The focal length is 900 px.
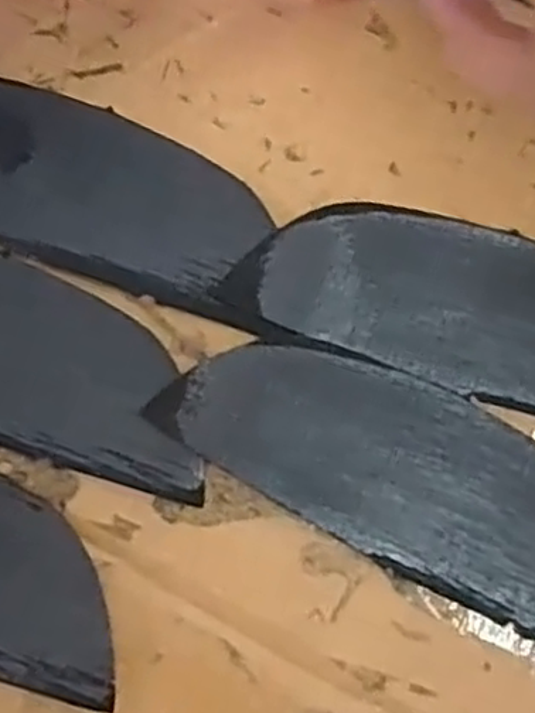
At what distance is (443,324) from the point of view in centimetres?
25.2

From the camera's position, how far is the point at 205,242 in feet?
0.830

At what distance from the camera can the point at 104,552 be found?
0.241 m

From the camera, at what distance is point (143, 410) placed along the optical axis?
245mm

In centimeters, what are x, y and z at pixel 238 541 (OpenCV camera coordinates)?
(-0.7, 4.7, 24.4)

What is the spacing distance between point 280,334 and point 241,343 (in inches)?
0.44

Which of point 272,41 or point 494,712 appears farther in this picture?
point 272,41

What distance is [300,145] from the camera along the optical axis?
0.260 metres

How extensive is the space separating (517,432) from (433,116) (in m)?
0.094

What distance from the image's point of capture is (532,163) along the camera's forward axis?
261 mm

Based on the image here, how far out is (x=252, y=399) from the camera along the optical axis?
247 mm

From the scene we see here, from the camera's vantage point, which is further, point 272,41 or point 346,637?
point 272,41

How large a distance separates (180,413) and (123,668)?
6.3 centimetres

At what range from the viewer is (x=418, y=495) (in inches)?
9.61

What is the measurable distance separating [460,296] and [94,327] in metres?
0.102

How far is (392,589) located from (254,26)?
16.4 cm

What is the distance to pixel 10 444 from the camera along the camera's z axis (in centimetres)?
24.5

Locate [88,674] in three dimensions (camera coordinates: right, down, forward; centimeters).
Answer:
(-4.4, 7.6, 23.4)

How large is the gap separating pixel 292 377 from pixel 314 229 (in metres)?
0.042

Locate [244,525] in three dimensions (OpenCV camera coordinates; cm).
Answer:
(-0.6, 4.3, 24.5)
